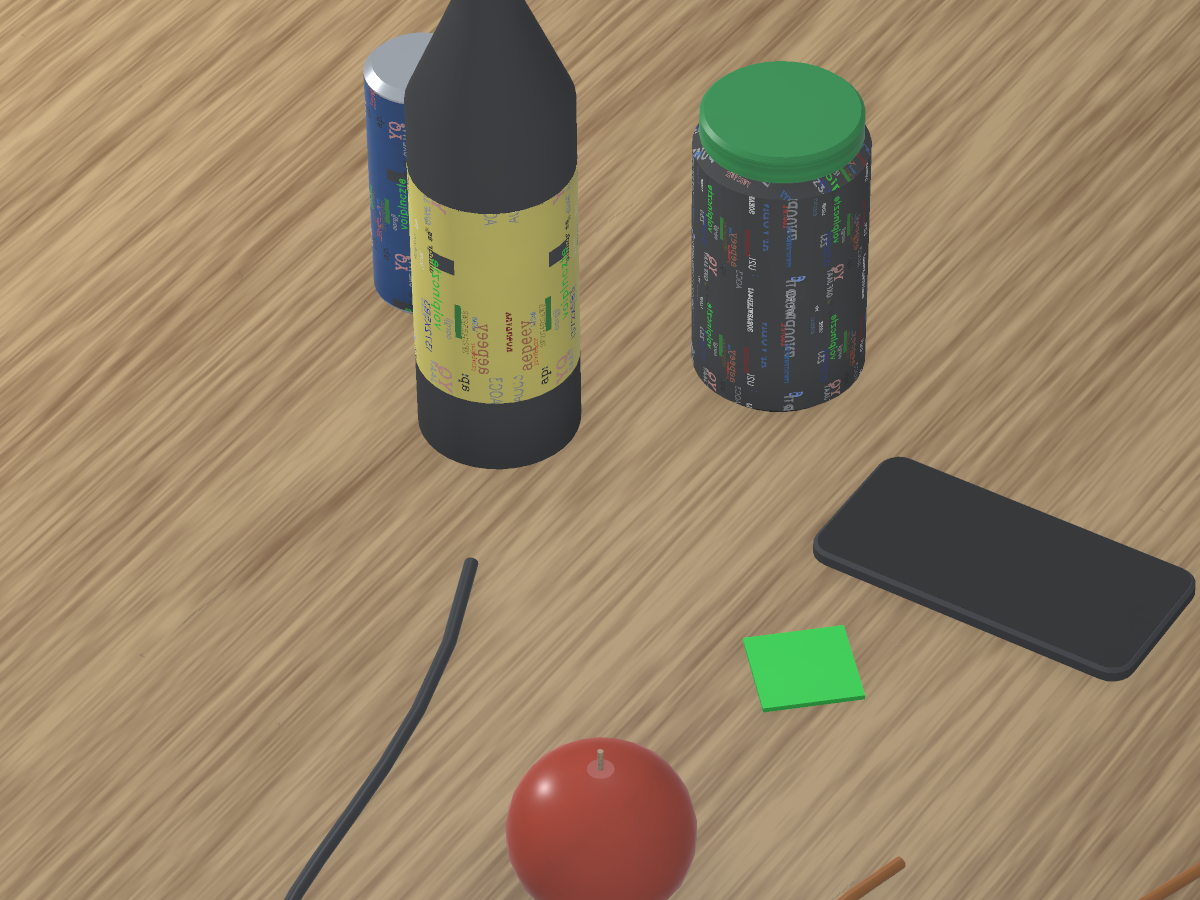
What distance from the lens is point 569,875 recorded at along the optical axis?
6.943 ft

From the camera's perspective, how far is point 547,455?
238.1 centimetres

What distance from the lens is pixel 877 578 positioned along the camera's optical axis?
2.309 meters

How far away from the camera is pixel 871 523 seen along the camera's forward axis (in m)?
2.334

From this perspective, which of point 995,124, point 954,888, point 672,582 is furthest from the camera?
point 995,124

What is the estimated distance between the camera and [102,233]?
250.9 cm

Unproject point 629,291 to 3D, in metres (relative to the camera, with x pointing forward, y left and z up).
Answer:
(2.472, -0.014, 0.076)

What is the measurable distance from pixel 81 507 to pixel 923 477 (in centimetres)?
38.4

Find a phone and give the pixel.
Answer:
(1005, 568)

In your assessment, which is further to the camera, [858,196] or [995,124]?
[995,124]

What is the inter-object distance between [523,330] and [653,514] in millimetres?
105

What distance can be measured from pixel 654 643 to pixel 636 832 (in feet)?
0.619

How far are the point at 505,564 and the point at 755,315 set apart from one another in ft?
0.536

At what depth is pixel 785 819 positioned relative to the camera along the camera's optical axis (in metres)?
2.206

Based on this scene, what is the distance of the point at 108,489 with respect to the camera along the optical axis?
2369mm

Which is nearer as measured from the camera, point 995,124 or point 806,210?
point 806,210

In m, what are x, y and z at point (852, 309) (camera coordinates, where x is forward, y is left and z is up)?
(2.378, -0.116, 0.065)

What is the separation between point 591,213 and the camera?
2.517m

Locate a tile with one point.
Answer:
(803, 668)
